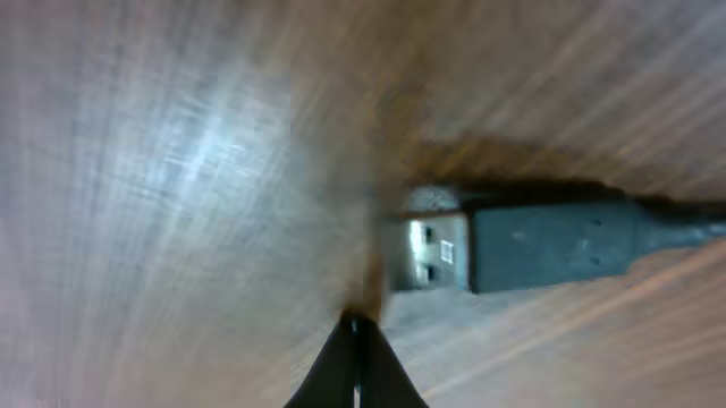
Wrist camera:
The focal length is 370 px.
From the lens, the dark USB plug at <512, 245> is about 2.4 in away.
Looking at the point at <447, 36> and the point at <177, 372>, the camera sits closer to the point at <447, 36>.
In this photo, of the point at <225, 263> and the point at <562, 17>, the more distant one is the point at <225, 263>.
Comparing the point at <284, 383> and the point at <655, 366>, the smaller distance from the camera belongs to the point at <655, 366>.
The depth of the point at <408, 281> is 3.0 in.
